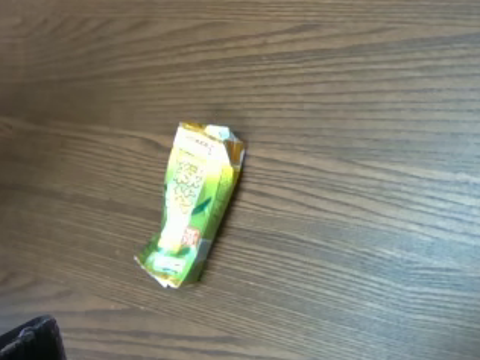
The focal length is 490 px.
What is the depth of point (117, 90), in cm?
51.4
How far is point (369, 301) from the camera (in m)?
0.38
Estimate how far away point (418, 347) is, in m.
0.37
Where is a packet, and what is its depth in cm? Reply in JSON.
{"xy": [207, 148], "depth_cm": 41.9}
